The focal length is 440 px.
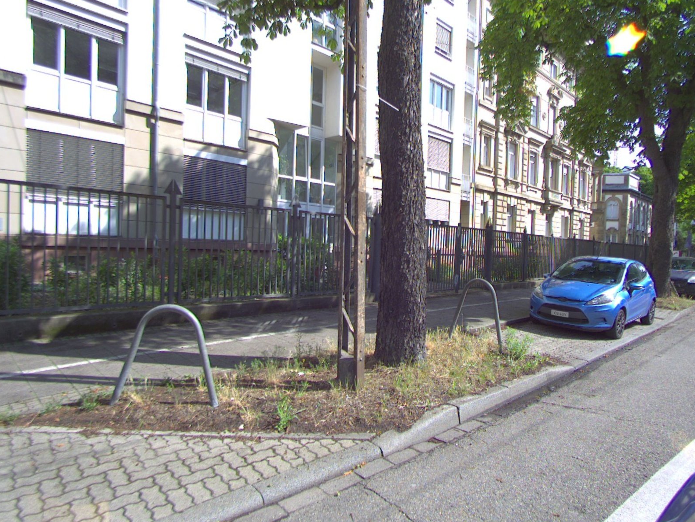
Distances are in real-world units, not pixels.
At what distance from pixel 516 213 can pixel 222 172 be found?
2005 centimetres

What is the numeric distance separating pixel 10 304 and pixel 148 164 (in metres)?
7.12

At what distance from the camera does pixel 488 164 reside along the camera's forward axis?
25.4m

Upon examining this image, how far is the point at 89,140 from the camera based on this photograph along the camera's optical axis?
38.0ft

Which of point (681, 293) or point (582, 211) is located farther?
point (582, 211)

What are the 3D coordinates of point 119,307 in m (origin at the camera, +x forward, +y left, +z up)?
(7.17, 3.69, -0.72)

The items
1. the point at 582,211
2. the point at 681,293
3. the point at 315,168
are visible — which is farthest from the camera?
the point at 582,211

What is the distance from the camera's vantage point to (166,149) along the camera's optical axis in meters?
12.8

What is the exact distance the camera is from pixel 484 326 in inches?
318

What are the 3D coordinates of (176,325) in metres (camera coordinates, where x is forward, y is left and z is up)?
(7.06, 2.73, -1.00)

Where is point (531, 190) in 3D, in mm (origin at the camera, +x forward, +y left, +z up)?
(29230, -12475, 4579)

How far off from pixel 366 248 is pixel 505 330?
5042 millimetres

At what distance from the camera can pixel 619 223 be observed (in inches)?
1786

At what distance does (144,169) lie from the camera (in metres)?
12.4

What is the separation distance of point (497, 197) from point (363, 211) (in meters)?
23.6

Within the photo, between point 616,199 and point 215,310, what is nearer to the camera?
point 215,310

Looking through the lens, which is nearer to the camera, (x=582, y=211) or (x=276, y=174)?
(x=276, y=174)

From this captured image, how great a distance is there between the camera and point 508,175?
26.6 metres

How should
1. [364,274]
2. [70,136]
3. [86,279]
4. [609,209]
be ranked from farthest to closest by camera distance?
1. [609,209]
2. [70,136]
3. [86,279]
4. [364,274]

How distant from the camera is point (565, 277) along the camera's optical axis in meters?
9.02

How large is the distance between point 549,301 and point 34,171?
1210 centimetres

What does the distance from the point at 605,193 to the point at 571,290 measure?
44.5 m

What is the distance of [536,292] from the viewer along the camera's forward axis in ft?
28.9
